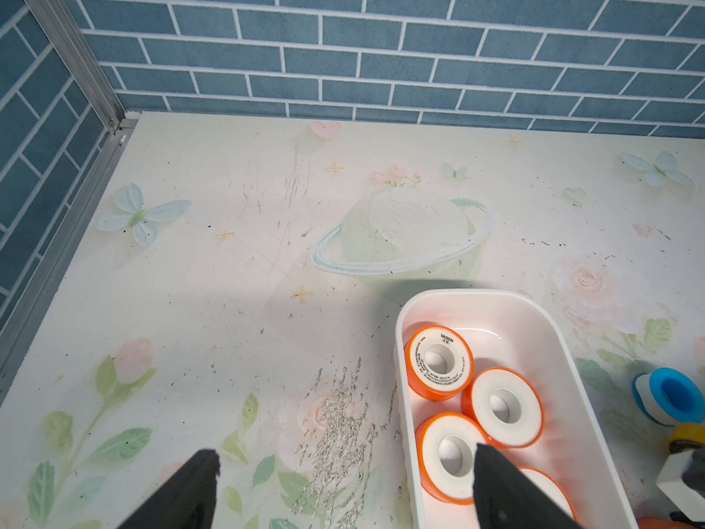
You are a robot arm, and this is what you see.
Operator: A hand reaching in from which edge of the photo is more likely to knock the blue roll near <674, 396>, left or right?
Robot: right
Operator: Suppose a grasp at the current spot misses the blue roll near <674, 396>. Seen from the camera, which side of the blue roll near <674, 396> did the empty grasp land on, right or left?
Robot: left
